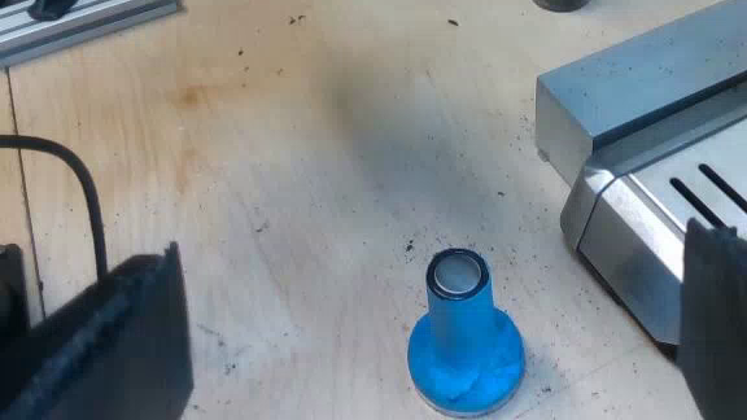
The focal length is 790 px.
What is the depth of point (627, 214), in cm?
33.5
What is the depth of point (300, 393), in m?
0.348
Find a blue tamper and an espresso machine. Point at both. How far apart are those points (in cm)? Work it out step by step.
Blue tamper: at (462, 349), depth ~ 31.7 cm
Espresso machine: at (700, 135), depth ~ 35.9 cm
Offset in the image plane ~ 13.8 cm
Depth offset = 35.9 - 31.7 = 4.2 cm
Straight-line distance = sqrt(offset in the image plane**2 + depth offset**2) = sqrt(13.8**2 + 4.2**2) = 14.4 cm
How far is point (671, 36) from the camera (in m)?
0.416
